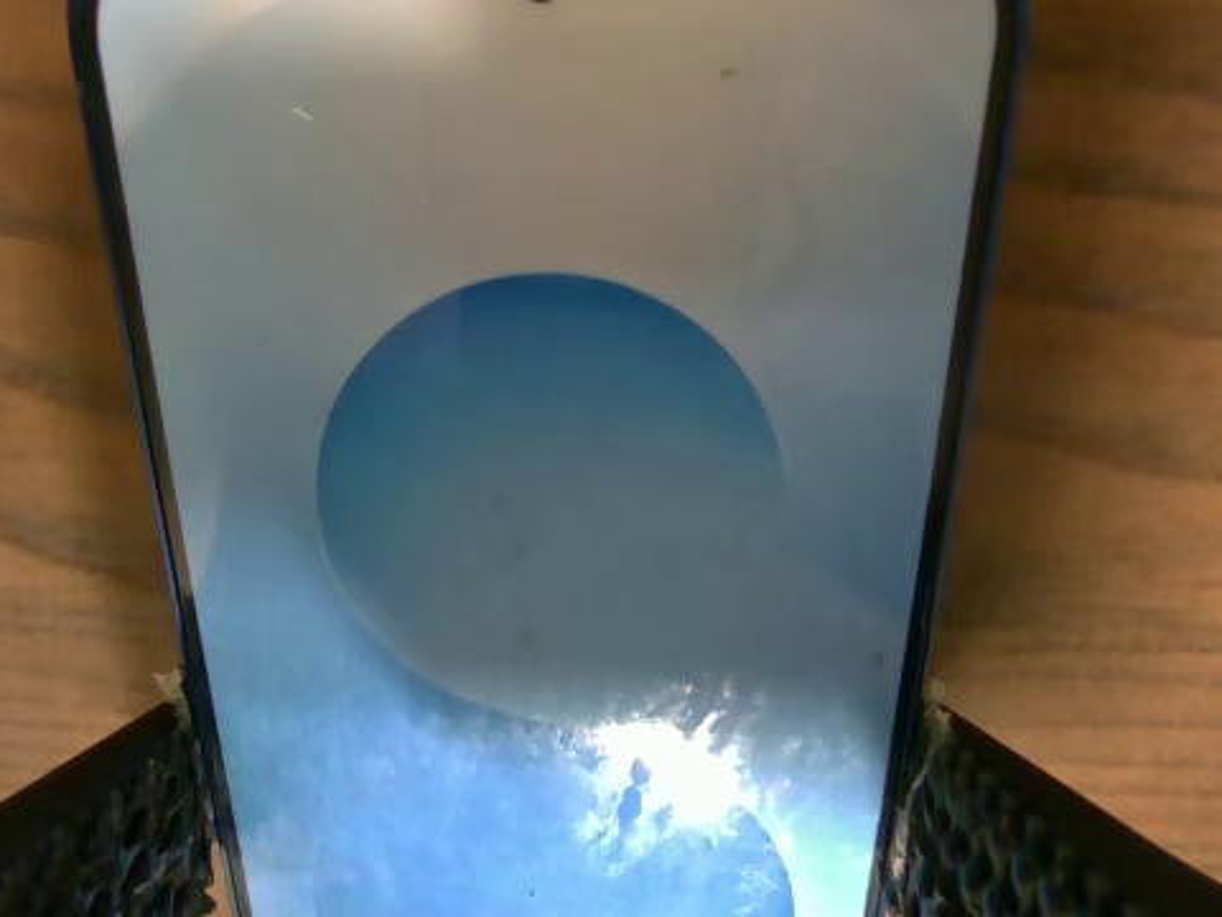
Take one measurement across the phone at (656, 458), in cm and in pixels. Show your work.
Real size ~ 7.2 cm
Edge pixels: (151, 458), (953, 458)
Apparent size = 953 - 151 = 802 px
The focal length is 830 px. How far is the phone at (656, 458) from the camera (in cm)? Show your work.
Distance = focal length * real size / apparent size = 830 * 7.2 / 802 = 7.5 cm
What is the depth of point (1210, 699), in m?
0.095
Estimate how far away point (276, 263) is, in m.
0.066
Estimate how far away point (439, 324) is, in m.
0.068
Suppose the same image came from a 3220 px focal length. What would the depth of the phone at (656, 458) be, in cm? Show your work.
Distance = focal length * real size / apparent size = 3220 * 7.2 / 802 = 28.9 cm
